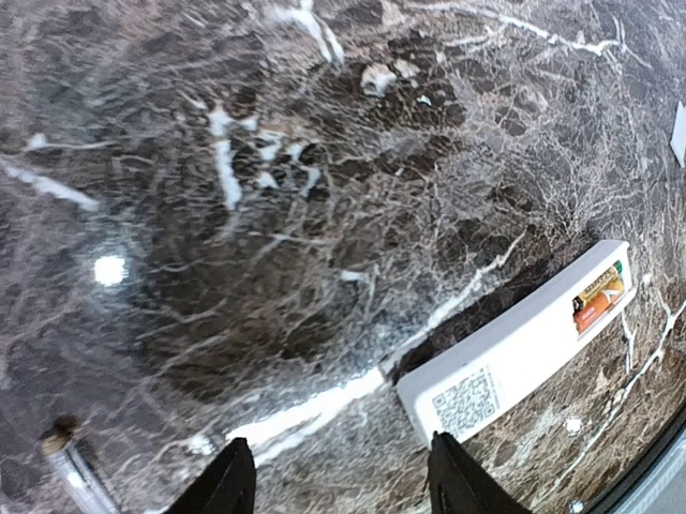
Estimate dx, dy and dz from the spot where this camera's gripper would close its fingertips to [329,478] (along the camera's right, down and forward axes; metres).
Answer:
(-0.005, 0.046, 0.054)

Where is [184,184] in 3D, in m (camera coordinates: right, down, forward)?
(-0.055, -0.027, 0.126)

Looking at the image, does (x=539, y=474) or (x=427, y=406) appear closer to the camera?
(x=427, y=406)

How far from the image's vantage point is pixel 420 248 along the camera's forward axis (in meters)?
0.15

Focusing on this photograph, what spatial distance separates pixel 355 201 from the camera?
14.1 centimetres

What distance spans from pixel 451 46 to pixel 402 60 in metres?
0.03

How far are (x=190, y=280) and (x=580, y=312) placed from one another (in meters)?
0.18

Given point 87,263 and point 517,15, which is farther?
point 517,15

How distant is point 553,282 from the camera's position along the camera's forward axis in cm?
16.0

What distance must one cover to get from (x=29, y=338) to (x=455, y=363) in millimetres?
177

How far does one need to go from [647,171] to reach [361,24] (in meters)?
0.22

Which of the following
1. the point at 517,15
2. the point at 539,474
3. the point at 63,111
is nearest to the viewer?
the point at 63,111

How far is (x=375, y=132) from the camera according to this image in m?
0.14

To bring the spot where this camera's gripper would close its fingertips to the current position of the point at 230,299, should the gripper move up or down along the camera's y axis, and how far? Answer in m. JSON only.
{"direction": "up", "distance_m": 0.039}

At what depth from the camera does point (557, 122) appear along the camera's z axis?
164mm

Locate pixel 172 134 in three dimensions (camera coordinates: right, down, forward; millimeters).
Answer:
(-61, -46, 123)

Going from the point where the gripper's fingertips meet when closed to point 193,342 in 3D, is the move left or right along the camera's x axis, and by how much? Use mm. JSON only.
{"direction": "left", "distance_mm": 56}

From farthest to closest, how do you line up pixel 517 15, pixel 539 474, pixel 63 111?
pixel 539 474 > pixel 517 15 > pixel 63 111

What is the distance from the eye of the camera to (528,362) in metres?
0.14

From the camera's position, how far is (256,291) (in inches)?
5.30

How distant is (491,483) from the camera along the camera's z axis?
63mm

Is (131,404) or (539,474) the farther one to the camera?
(539,474)

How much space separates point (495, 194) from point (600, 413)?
6.95 inches

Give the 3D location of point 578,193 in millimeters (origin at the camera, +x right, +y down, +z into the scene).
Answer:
(134, -36, 169)

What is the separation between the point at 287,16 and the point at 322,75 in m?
0.03

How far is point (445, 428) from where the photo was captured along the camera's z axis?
0.437 ft

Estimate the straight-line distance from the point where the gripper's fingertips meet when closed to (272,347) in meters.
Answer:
0.06
